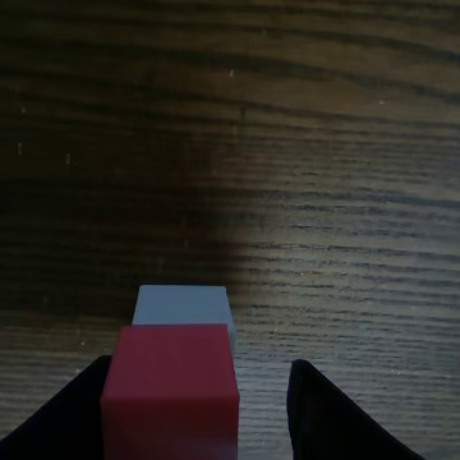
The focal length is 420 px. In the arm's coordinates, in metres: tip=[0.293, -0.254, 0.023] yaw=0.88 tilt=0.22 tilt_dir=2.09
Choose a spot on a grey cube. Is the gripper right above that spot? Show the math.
Grey cube: pixel (180, 307)
Going straight down, the gripper lands at: (193, 317)
Gap right in the picture ≈ -0.005 m
Gap up in the picture ≈ 0.012 m
Picture right, in the arm's axes = (cos(yaw), sin(yaw)) = (cos(0.88), sin(0.88)) = (0.637, 0.771)
Picture up, in the arm's axes = (-sin(yaw), cos(yaw)) = (-0.771, 0.637)
Move = gap right × picture right + gap up × picture up = -0.005 × (0.637, 0.771) + 0.012 × (-0.771, 0.637) = (-0.012, 0.004) m
New position = tip + move = (0.293, -0.254) + (-0.012, 0.004) = (0.281, -0.250) m
Distance to move = √((-0.012)² + 0.004²) = 0.013 m
Lined up (within 0.02 m)? 0.013 < 0.02, so yes
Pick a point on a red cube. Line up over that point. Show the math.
Red cube: pixel (169, 391)
Going straight down, the gripper lands at: (193, 317)
Gap right in the picture ≈ -0.007 m
Gap up in the picture ≈ 0.015 m (measured parallel to the ground, though from here the point appears below the landing spot)
Picture right, in the arm's axes = (cos(yaw), sin(yaw)) = (cos(0.88), sin(0.88)) = (0.637, 0.771)
Picture up, in the arm's axes = (-sin(yaw), cos(yaw)) = (-0.771, 0.637)
Move = gap right × picture right + gap up × picture up = -0.007 × (0.637, 0.771) + 0.015 × (-0.771, 0.637) = (-0.016, 0.004) m
New position = tip + move = (0.293, -0.254) + (-0.016, 0.004) = (0.277, -0.250) m
Distance to move = √((-0.016)² + 0.004²) = 0.016 m
Lined up before the move (within 0.02 m)? 0.016 < 0.02, so yes
